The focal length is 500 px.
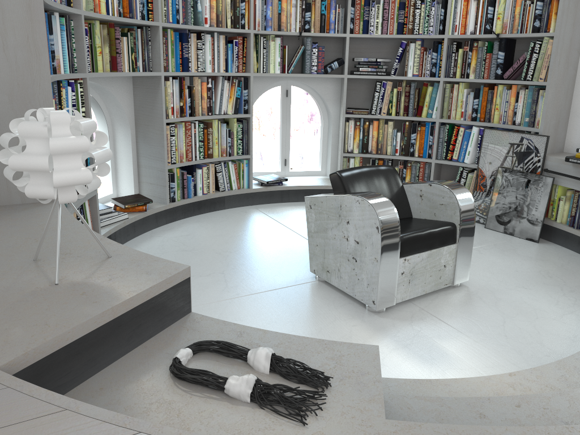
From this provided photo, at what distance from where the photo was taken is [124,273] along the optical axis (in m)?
1.65

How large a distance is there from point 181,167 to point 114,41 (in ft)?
4.50

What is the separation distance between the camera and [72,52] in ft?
10.3

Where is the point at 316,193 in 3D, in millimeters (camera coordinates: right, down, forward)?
(272, -87, 5187)

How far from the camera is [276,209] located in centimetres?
490

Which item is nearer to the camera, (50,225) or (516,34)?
(50,225)

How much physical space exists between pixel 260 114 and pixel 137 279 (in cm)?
3022

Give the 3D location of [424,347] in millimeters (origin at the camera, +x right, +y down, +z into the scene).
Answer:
(683, 736, 2547)

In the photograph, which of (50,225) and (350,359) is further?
(50,225)

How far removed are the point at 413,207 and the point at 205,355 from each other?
7.31ft

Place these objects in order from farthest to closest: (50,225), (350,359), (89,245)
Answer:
(50,225) → (89,245) → (350,359)

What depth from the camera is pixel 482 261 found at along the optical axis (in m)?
3.70

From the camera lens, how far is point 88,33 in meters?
3.34

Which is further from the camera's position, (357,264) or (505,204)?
(505,204)

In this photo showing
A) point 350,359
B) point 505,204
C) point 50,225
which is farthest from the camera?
point 505,204

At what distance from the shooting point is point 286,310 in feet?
9.51

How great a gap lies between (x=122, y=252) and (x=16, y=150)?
487 mm

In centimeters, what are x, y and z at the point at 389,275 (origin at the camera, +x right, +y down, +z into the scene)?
(56, 41, 283)

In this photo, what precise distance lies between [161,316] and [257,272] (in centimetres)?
180

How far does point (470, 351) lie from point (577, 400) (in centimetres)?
91

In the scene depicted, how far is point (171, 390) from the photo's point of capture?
52.8 inches

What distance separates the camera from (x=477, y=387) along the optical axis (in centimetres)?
195

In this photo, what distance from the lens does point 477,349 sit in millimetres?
2543
